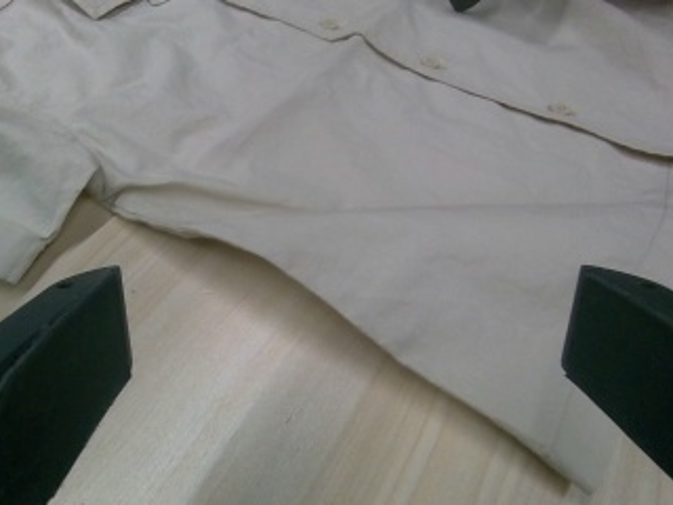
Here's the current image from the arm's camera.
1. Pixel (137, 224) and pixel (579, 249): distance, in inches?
It comes to 7.1 in.
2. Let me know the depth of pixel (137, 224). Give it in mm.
Pixel (137, 224) sits about 188 mm away.
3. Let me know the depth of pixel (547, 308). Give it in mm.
Estimated at 176 mm.
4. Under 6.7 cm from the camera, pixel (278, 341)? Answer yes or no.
no
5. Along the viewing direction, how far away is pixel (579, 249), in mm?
It's about 187 mm away.
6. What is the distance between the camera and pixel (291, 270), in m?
Depth: 0.158 m.
